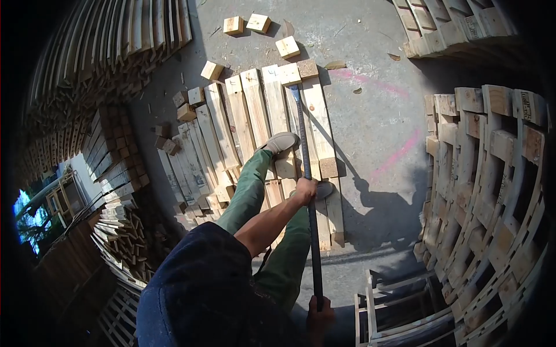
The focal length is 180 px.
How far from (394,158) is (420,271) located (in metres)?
1.405

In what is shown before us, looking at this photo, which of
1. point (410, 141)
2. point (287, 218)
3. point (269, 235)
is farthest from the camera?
point (410, 141)

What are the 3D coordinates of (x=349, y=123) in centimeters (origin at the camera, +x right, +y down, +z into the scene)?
(35.8, -28.8, 93.6)

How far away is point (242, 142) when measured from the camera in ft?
3.508

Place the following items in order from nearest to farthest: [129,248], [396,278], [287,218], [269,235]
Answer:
[269,235] → [287,218] → [129,248] → [396,278]

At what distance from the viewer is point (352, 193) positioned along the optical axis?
108.0cm

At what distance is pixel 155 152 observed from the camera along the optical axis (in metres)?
1.250

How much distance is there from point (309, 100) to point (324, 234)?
899 millimetres

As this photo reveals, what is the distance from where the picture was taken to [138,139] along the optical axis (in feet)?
4.170

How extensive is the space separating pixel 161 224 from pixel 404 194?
215.7 centimetres

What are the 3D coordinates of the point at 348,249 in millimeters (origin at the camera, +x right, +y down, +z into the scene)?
(505, 608, 1291)

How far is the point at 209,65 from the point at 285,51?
1.498ft

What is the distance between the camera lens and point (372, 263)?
4.482 feet

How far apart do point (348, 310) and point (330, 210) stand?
1.901 meters

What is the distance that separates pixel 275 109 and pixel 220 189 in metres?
0.637

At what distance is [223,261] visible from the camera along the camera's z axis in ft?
0.653

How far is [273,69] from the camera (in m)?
0.871

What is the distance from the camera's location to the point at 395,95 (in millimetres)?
820

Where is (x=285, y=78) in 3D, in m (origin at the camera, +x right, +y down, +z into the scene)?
(0.000, -0.486, 0.811)

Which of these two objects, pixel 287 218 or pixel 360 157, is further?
pixel 360 157

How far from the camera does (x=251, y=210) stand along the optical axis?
566 millimetres

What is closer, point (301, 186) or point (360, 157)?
point (301, 186)

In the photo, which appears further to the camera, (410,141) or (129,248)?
(129,248)
